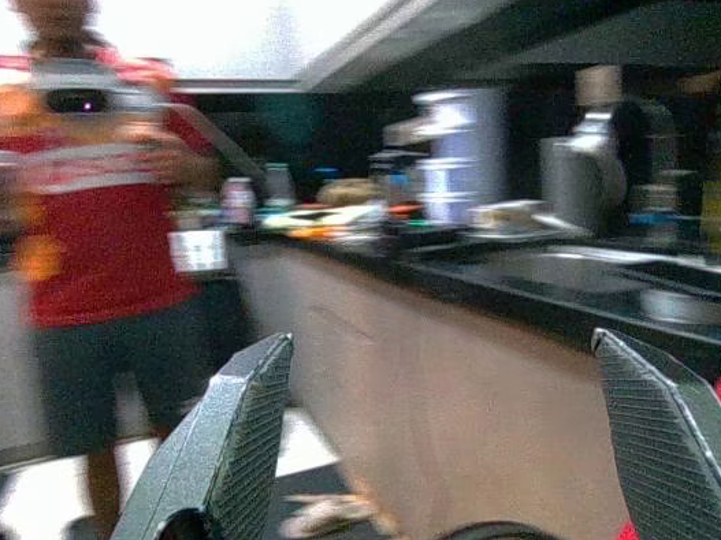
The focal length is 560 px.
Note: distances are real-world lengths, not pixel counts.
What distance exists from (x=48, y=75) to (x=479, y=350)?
0.898 meters

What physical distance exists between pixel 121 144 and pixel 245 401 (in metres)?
1.105

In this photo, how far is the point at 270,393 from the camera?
9.2 cm

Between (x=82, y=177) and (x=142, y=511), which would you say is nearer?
(x=142, y=511)

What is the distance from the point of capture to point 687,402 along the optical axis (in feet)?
0.259

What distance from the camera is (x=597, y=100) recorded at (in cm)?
111.4

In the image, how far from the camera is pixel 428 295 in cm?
97.2

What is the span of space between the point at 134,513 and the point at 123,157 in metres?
1.113

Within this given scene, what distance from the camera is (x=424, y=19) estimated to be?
1.237 m

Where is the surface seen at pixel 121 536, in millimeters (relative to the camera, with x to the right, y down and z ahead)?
(-29, 32, 67)

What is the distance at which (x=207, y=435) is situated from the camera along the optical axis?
0.258 feet

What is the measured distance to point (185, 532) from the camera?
6.7 cm

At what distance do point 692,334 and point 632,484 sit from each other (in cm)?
49.9

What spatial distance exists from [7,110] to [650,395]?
1.190 meters

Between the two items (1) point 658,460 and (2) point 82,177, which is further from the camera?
(2) point 82,177

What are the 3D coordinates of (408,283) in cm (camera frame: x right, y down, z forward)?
(8.7, 2.5, 101.7)

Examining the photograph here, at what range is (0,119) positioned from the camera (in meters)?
1.013

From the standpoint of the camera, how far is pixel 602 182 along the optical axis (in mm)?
1085

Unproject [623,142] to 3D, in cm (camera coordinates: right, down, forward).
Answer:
(50.9, -24.6, 107.4)

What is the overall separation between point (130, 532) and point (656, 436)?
75 millimetres
